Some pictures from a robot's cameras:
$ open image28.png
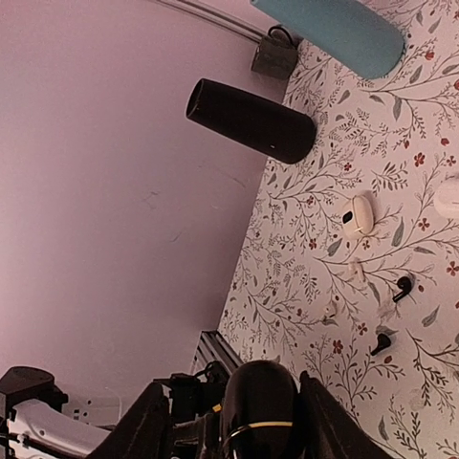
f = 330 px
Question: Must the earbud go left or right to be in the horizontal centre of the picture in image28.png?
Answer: left

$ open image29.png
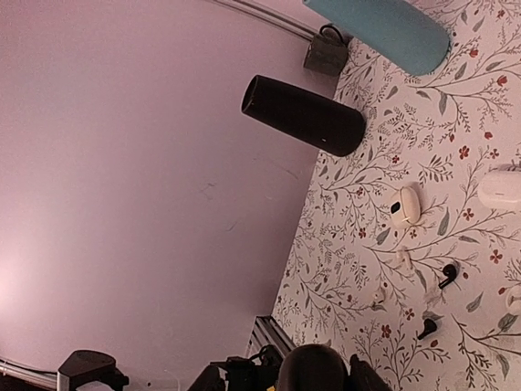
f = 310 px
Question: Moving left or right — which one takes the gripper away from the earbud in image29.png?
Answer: left

